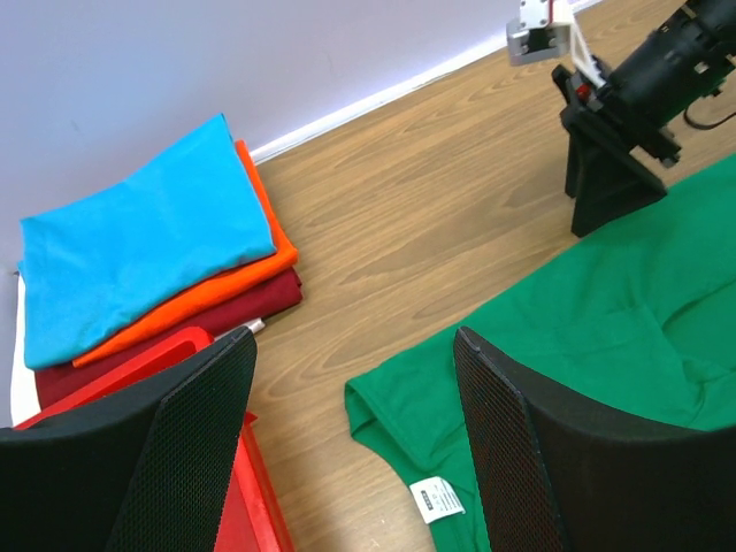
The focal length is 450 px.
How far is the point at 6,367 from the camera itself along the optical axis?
0.53 m

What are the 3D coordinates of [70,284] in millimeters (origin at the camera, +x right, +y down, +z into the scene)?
(-296, 3, 440)

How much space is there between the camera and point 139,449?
0.254ft

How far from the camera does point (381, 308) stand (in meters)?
0.44

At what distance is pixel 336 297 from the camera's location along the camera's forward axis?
457 mm

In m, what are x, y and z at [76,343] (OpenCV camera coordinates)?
(-0.268, 0.056, 0.406)

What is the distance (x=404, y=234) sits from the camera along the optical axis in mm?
480

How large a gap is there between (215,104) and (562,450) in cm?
58.6

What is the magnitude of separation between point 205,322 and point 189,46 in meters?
0.31

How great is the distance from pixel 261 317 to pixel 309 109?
30.4 centimetres

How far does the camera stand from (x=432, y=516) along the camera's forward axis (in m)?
0.33

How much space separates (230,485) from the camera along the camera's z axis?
1.216 ft

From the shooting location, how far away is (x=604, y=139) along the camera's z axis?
0.32 metres

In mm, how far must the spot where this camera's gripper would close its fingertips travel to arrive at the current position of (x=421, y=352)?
261

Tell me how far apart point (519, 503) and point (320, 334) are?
1.181 ft

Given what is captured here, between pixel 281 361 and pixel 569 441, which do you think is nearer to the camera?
pixel 569 441

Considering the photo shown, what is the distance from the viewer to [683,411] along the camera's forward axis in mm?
332

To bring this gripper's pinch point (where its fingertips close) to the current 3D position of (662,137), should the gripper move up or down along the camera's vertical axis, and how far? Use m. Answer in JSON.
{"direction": "up", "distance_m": 0.123}

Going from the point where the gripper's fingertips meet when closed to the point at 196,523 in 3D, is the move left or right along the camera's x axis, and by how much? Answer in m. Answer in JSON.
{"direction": "left", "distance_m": 0.033}

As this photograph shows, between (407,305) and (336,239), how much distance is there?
119 mm

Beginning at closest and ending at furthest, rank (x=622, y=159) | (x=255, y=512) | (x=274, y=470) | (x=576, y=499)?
1. (x=576, y=499)
2. (x=255, y=512)
3. (x=622, y=159)
4. (x=274, y=470)

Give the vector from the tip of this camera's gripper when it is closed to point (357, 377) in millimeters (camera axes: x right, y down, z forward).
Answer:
(-6, 66, 250)

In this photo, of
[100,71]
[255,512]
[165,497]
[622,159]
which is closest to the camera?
[165,497]

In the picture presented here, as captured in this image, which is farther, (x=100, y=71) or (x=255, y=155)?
(x=255, y=155)

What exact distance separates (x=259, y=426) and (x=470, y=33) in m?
0.56

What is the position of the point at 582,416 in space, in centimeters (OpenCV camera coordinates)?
(3.6, 2.3, 7.7)
